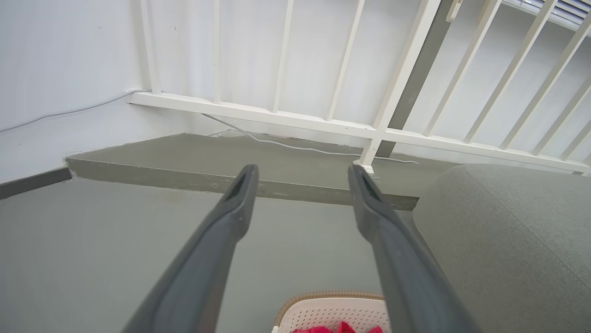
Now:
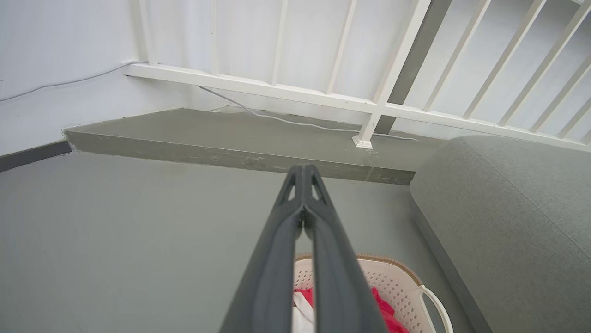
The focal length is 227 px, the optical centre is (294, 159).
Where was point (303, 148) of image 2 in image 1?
[304, 173]
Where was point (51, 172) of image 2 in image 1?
[50, 200]
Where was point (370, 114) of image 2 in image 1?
[371, 140]
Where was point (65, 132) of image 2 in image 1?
[66, 159]
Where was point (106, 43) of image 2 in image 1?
[111, 73]
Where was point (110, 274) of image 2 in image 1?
[104, 311]
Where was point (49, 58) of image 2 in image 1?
[53, 89]
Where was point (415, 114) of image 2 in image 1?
[416, 139]
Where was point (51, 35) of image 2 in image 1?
[55, 67]
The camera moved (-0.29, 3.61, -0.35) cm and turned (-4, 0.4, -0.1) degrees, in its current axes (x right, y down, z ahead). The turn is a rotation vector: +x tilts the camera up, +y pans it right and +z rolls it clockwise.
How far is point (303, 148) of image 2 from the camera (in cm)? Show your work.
Same point in image 1: (304, 173)
Lens distortion: small
Without the rotation = (304, 173) rotated by (4, -0.4, 0.1) degrees = (302, 157)
Parallax in y = 157 − 148 = 9 px, too small to triangulate
Depth ≈ 83.3 cm
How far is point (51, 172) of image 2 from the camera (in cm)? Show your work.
Same point in image 1: (50, 200)
Lens distortion: too large to triangulate
Depth ≈ 61.6 cm
